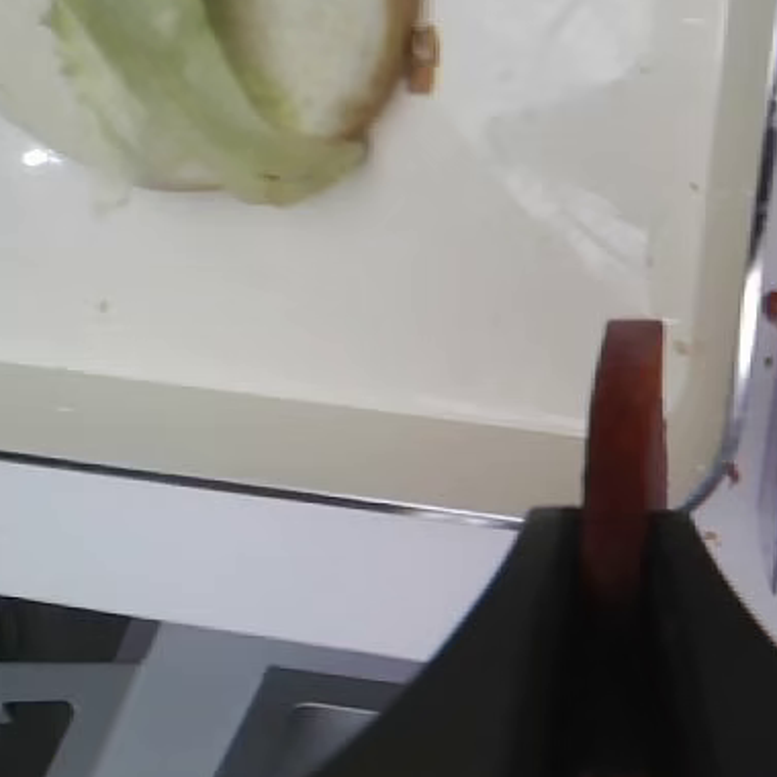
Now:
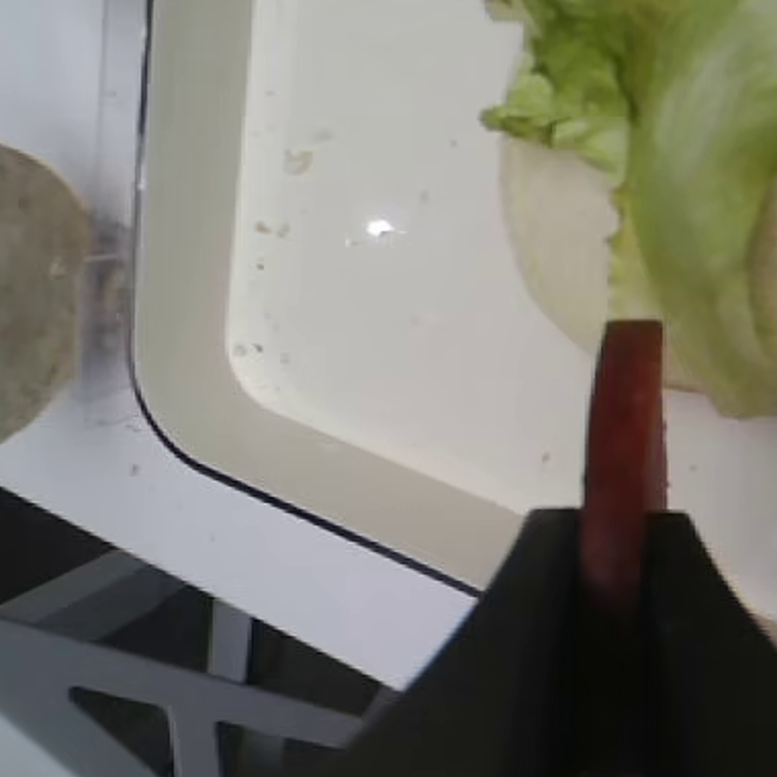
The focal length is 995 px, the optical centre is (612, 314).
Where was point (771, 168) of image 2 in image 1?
out of view
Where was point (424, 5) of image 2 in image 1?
out of view
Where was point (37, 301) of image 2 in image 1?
out of view
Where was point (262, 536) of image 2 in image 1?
out of view
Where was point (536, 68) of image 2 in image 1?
out of view
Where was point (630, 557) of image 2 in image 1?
on the gripper
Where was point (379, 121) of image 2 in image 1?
out of view
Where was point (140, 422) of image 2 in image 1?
out of view
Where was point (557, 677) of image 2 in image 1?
on the gripper
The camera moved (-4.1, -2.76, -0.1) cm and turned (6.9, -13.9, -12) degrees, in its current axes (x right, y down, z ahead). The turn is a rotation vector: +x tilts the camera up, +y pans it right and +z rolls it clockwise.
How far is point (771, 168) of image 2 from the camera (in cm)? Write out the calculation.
In image 1: out of view, so can't triangulate
Depth: about 19.1 cm
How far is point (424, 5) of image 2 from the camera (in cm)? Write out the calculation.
In image 1: out of view, so can't triangulate
Depth: about 23.5 cm
